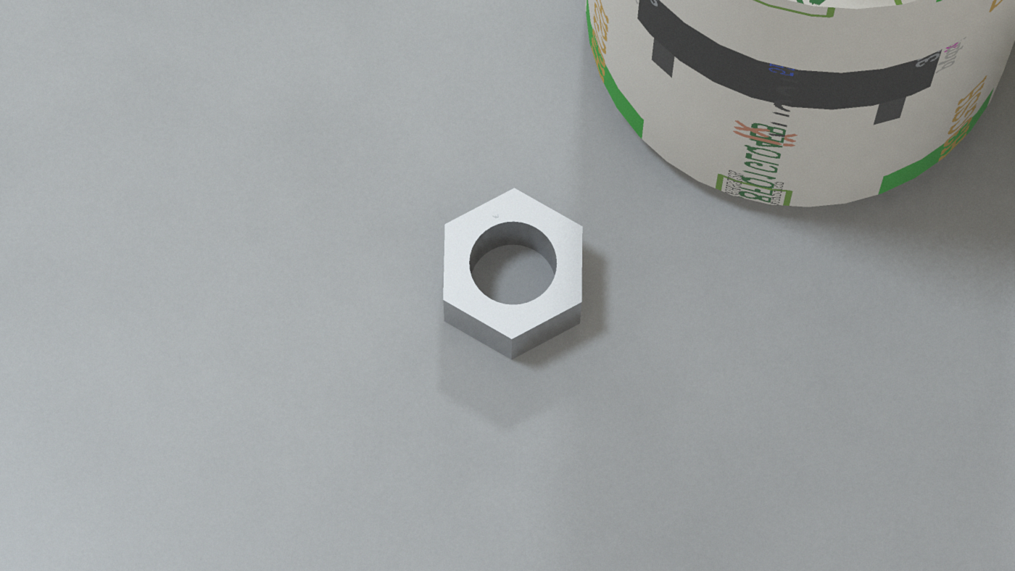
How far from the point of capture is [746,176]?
67.4 cm

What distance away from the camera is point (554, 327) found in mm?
678

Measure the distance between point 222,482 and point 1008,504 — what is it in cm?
14.6

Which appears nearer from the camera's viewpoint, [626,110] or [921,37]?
[921,37]

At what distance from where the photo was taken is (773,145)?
0.656 metres

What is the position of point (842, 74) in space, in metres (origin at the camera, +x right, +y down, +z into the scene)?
(0.057, -0.036, 0.620)

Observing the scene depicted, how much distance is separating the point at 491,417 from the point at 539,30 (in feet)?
0.258

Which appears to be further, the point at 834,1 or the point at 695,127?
the point at 695,127

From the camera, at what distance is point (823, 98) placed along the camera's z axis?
0.631 meters

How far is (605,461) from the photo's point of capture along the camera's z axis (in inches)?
26.61

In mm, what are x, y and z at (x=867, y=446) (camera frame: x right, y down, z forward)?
(67, 30, 677)

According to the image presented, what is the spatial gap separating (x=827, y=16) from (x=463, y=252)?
0.349 feet

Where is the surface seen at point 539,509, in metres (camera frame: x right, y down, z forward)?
(0.006, 0.042, 0.673)

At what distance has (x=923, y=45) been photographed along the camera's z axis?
2.013 ft

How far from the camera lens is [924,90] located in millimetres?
638

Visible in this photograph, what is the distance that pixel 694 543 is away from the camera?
26.42 inches

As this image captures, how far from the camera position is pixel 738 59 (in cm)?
62.3

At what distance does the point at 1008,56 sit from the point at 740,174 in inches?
2.18

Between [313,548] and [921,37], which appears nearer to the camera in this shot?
[921,37]

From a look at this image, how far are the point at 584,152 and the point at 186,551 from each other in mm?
108

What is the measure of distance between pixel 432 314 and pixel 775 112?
0.084 metres
